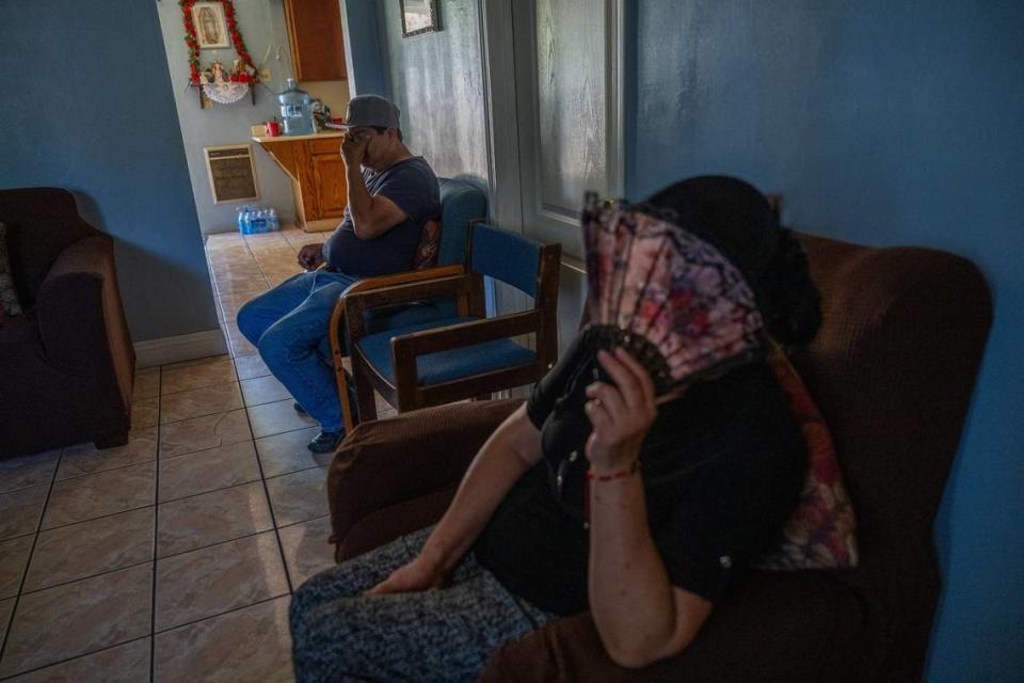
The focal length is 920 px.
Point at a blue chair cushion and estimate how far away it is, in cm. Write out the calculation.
Location: (444, 360)
Edges: (361, 349), (536, 358)
Size in pixels = √((536 − 361)² + (358 − 349)²) = 175 px
Actual size ≈ 54.0 cm
Distance from the camera = focal length × actual size ÷ size in pixels = 920 × 54.0 ÷ 175 = 283.9 cm
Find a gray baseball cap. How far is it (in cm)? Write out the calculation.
Location: (371, 112)
Edges: (346, 110), (398, 113)
Size in pixels = √((398 − 346)² + (113 − 110)²) = 52 px
Actual size ≈ 18.4 cm
Distance from the camera = focal length × actual size ÷ size in pixels = 920 × 18.4 ÷ 52 = 325.5 cm
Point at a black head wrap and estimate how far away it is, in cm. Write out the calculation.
Location: (749, 248)
Edges: (687, 179), (819, 324)
Size in pixels = √((819 − 687)² + (324 − 179)²) = 196 px
Actual size ≈ 30.4 cm
Distance from the camera = focal length × actual size ÷ size in pixels = 920 × 30.4 ÷ 196 = 142.7 cm
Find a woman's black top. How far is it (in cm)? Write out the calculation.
Location: (682, 472)
Edges: (477, 542), (803, 440)
Size in pixels = √((803 − 477)² + (542 − 440)²) = 342 px
Actual size ≈ 54.3 cm
Distance from the camera = focal length × actual size ÷ size in pixels = 920 × 54.3 ÷ 342 = 146.1 cm
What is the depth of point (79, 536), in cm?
281.1
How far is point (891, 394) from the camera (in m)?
1.531
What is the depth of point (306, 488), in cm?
302.9
